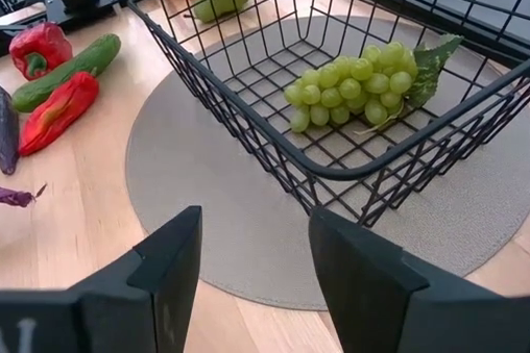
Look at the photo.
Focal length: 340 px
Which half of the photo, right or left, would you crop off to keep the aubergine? Right.
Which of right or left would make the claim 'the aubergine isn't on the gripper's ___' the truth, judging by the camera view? Right.
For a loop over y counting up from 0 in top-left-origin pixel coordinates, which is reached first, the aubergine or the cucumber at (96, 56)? The cucumber.
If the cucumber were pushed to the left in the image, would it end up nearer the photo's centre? No.
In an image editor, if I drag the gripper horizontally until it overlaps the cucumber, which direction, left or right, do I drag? Left.
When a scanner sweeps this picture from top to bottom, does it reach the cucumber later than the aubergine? No.
